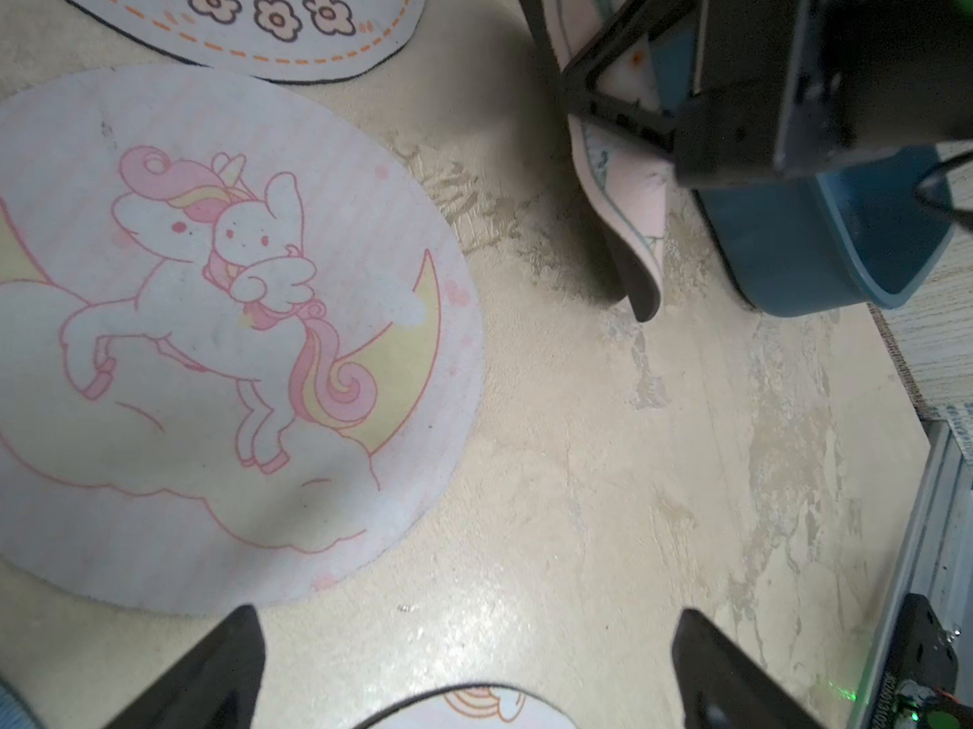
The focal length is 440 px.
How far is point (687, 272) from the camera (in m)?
0.282
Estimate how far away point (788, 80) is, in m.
0.107
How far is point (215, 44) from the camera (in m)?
0.161
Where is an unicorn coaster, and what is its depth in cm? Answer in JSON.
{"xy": [175, 339], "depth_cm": 14.0}
